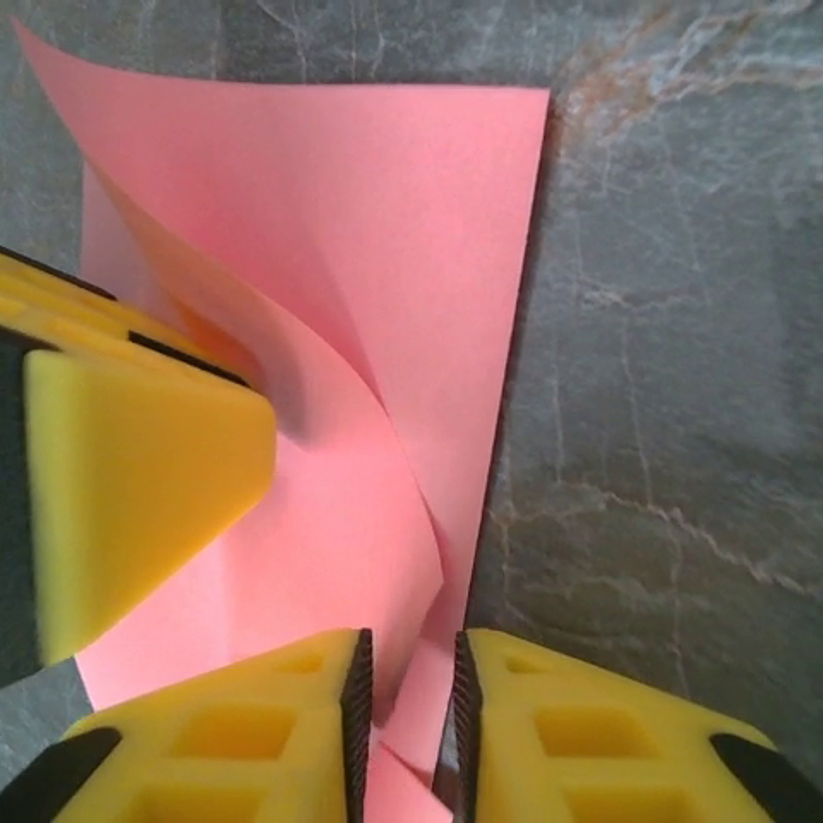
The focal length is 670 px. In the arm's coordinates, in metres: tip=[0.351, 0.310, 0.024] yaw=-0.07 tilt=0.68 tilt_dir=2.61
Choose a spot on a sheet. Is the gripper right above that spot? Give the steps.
Sheet: at (407, 223)
Spot straight below the gripper: (440, 640)
Error right in the picture: about -0.005 m
Error up in the picture: about 0.059 m
Picture right, in the arm's axes = (cos(yaw), sin(yaw)) = (cos(-0.07), sin(-0.07)) = (0.998, -0.070)
Picture up, in the arm's axes = (-sin(yaw), cos(yaw)) = (0.070, 0.998)
Move = error right * picture right + error up * picture up = -0.005 * (0.998, -0.070) + 0.059 * (0.070, 0.998) = (-0.001, 0.059) m
Target = tip + move = (0.351, 0.310) + (-0.001, 0.059) = (0.350, 0.369) m
Length of the move = sqrt((-0.001)^2 + 0.059^2) = 0.059 m
Lined up (within 0.02 m)? 0.059 >= 0.02, so no
